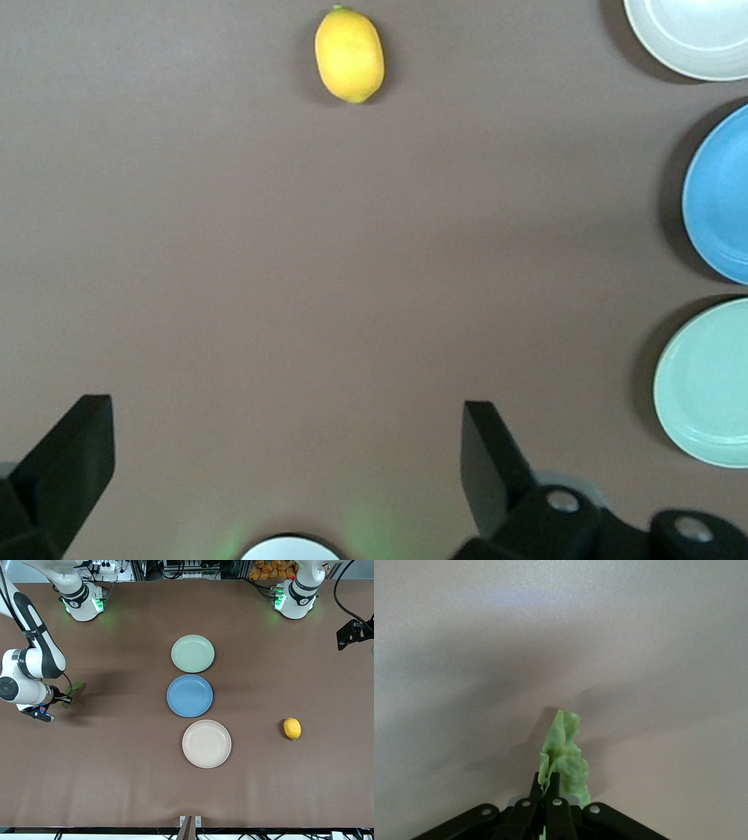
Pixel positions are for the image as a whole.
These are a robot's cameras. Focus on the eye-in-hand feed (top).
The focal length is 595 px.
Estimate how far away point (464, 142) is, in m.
0.606
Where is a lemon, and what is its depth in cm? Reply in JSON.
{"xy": [349, 55], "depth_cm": 53.4}
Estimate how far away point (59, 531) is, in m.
0.122
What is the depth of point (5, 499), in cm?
10.4
